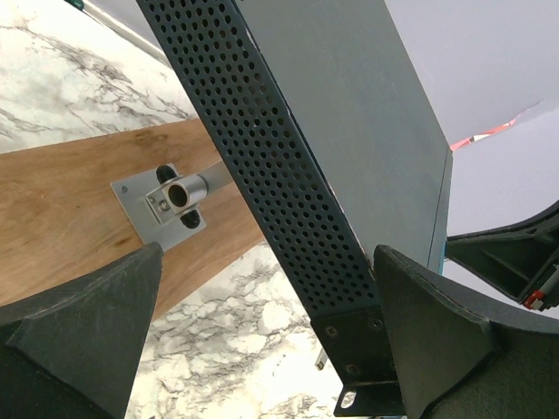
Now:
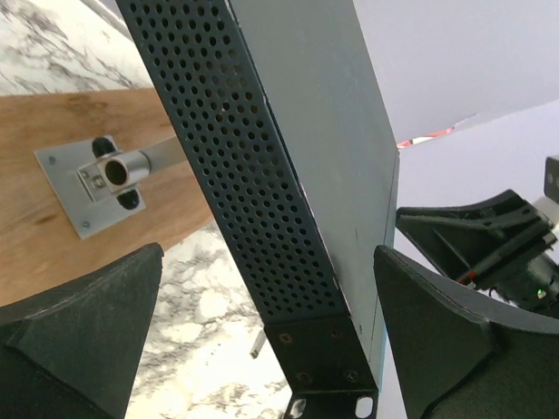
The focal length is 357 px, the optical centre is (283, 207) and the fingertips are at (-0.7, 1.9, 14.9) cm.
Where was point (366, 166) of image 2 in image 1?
[406, 165]
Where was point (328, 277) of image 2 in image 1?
[363, 270]
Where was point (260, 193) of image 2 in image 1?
[294, 196]
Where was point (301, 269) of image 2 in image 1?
[338, 264]
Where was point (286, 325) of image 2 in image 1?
[330, 318]
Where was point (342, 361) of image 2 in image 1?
[387, 352]
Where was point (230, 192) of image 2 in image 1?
[268, 198]
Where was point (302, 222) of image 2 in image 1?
[334, 219]
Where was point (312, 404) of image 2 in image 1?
[362, 394]
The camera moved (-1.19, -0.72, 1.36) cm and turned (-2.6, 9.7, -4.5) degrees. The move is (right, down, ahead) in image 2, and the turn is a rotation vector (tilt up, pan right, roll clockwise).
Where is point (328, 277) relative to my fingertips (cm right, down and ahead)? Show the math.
In image 1: (363, 270)
Lens distortion: small
Without the rotation = (363, 270) rotated by (2.6, -9.7, 4.5) degrees = (297, 256)
Parallax in x = 297 - 328 = -31 px
Pixels from centre = 297 - 283 = 14 px
Depth = (focal length * move right - pixels from centre * move ahead) / parallax = (357 * (-1.19) - 14 * 1.36) / (-31) = (-424.83 - 19.04) / (-31) = -443.87 / (-31) = 14.3 cm
Right of the camera = (x - centre x) * depth / focal length = (328 - 283) * 14.3 / 357 = 1.8 cm
Down from the camera = (y - centre y) * depth / focal length = (277 - 207) * 14.3 / 357 = 2.8 cm
Offset = (right, down, depth) - fingertips = (1.8, 2.8, 14.3) - (-0.7, 1.9, 14.9) = (2.5, 0.9, -0.6) cm
Between the fingers? maybe
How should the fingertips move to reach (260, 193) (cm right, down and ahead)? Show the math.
In image 1: (294, 196)
Lens distortion: small
Without the rotation = (294, 196) rotated by (2.6, -9.7, 4.5) degrees = (235, 178)
Parallax in x = 235 - 260 = -25 px
Pixels from centre = 235 - 283 = -48 px
Depth = (focal length * move right - pixels from centre * move ahead) / parallax = (357 * (-1.19) - (-48) * 1.36) / (-25) = (-424.83 - (-65.28)) / (-25) = -359.55 / (-25) = 14.4 cm
Right of the camera = (x - centre x) * depth / focal length = (260 - 283) * 14.4 / 357 = -0.9 cm
Down from the camera = (y - centre y) * depth / focal length = (193 - 207) * 14.4 / 357 = -0.6 cm
Offset = (right, down, depth) - fingertips = (-0.9, -0.6, 14.4) - (-0.7, 1.9, 14.9) = (-0.2, -2.5, -0.5) cm
Between the fingers? no
